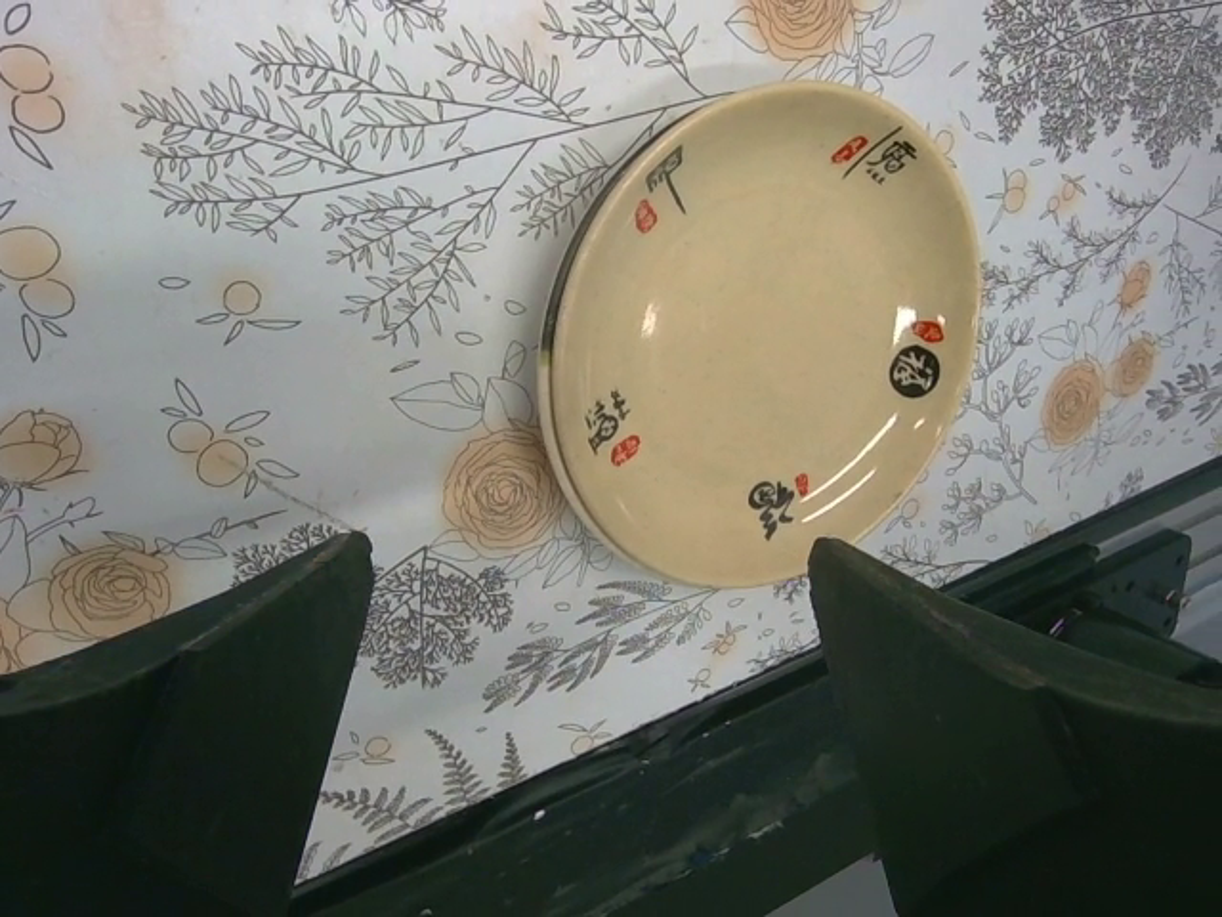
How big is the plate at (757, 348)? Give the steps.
Physical size: about 14.8 cm
Edges: (646, 565), (878, 100)
Apparent size = sqrt((878 - 646)^2 + (565 - 100)^2) = 520 px
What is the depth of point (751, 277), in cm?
23.2
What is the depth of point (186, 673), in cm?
8.4
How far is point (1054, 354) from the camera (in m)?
0.312
